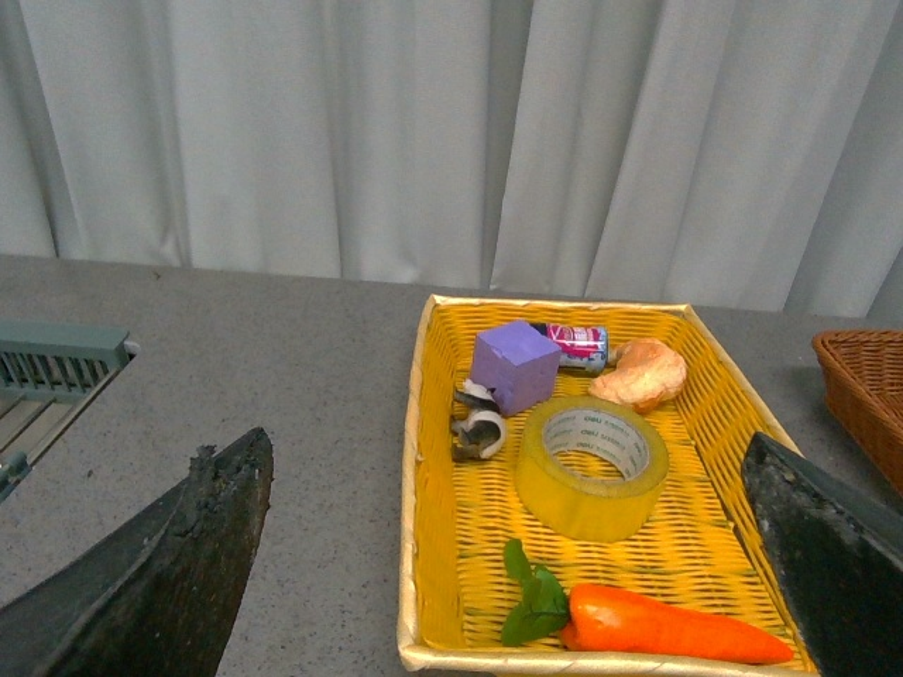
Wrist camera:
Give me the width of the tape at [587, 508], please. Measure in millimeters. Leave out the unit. 103
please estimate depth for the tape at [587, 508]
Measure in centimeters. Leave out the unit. 39.6
